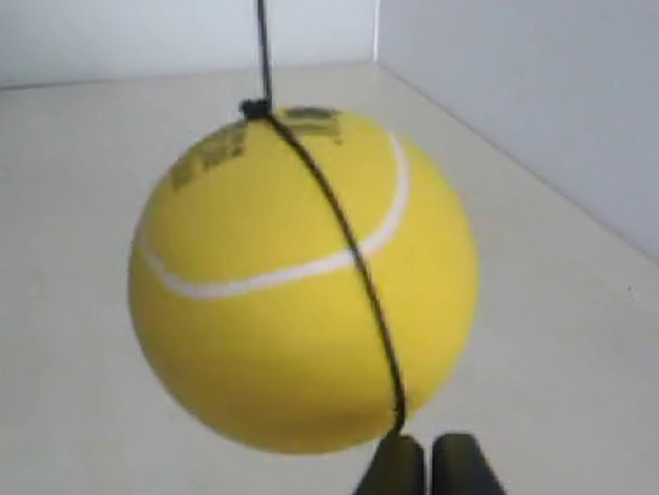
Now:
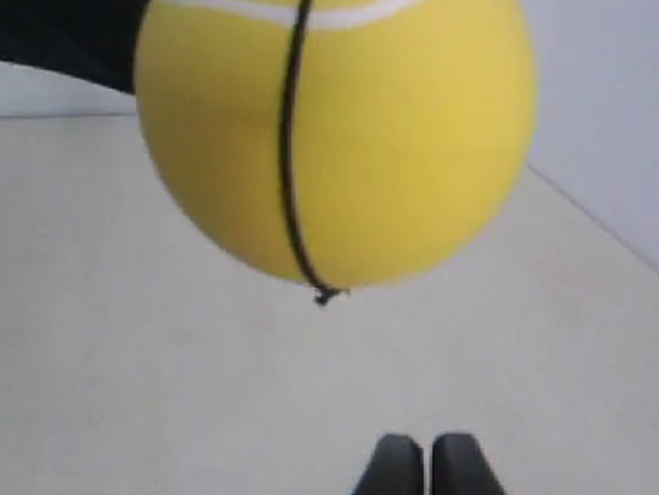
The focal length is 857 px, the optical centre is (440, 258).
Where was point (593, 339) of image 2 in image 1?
[514, 269]
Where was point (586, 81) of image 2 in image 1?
[497, 25]
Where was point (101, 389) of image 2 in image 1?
[37, 347]
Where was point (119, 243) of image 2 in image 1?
[44, 211]
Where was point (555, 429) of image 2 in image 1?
[480, 351]
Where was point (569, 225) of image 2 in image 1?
[489, 167]
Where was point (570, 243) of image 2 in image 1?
[491, 183]
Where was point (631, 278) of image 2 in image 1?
[550, 211]
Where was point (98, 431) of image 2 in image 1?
[37, 385]
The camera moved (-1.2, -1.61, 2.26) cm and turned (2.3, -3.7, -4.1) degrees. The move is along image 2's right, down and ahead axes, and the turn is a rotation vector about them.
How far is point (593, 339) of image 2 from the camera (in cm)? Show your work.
Same point in image 1: (514, 269)
Lens distortion: small
Without the rotation = (514, 269) rotated by (-2.3, 3.7, 4.1) degrees = (568, 311)
Parallax in y = 311 − 339 = -28 px
Pixels from centre = 311 − 258 = 53 px
Depth = (focal length × move down − pixels from centre × move ahead) ÷ parallax = (857 × (-1.61) − 53 × 2.26) ÷ (-28) = (-1379.77 − 119.78) ÷ (-28) = -1499.55 ÷ (-28) = 53.6 cm
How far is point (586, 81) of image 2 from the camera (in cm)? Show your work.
Same point in image 1: (497, 25)
Lens distortion: small
Without the rotation = (497, 25) rotated by (-2.3, 3.7, 4.1) degrees = (567, 67)
Parallax in x = 567 − 586 = -19 px
Pixels from centre = 567 − 440 = 127 px
Depth = (focal length × move right − pixels from centre × move ahead) ÷ parallax = (857 × (-1.2) − 127 × 2.26) ÷ (-19) = (-1028.4 − 287.02) ÷ (-19) = -1315.42 ÷ (-19) = 69.2 cm
